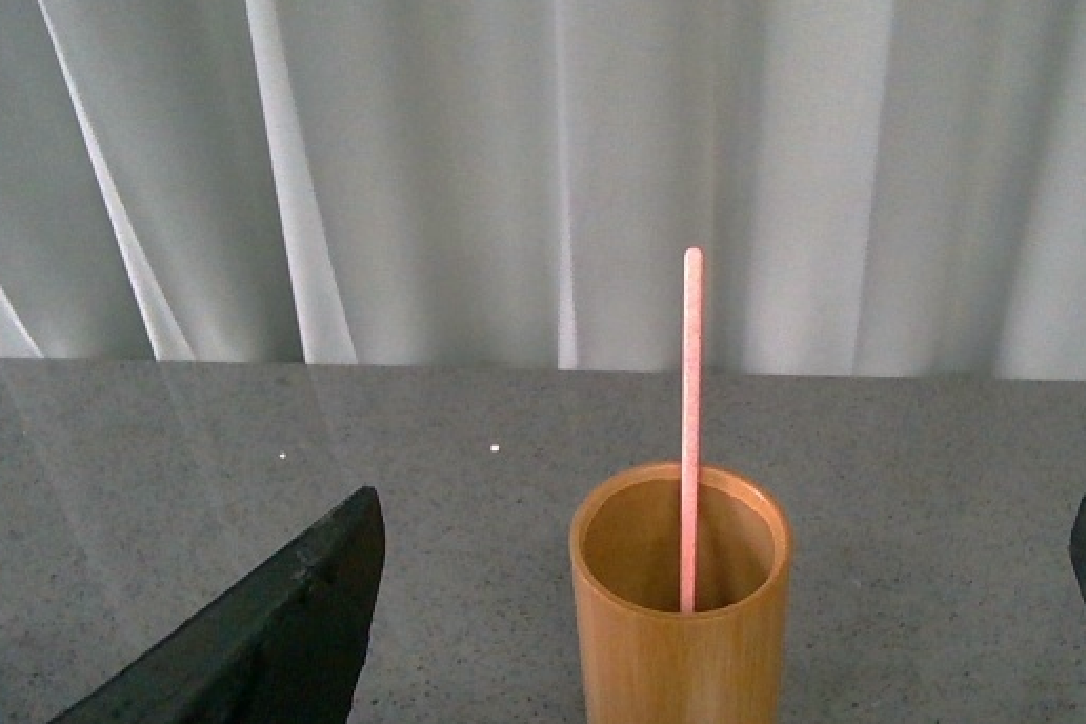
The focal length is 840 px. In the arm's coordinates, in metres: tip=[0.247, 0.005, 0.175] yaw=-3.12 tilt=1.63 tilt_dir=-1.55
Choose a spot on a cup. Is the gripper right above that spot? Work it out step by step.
Cup: pixel (680, 687)
Going straight down, the gripper lands: below the picture
Gap right in the picture ≈ 0.000 m
Gap up in the picture ≈ 0.127 m
Picture right, in the arm's axes = (cos(yaw), sin(yaw)) = (cos(-3.12), sin(-3.12)) = (-1.000, -0.022)
Picture up, in the arm's axes = (-sin(yaw), cos(yaw)) = (0.022, -1.000)
Move = gap right × picture right + gap up × picture up = 0.000 × (-1.000, -0.022) + 0.127 × (0.022, -1.000) = (0.003, -0.127) m
New position = tip + move = (0.247, 0.005) + (0.003, -0.127) = (0.250, -0.122) m
Length of the move = √(0.003² + (-0.127)²) = 0.127 m
Lined up (within 0.02 m)? 0.127 ≥ 0.02, so no
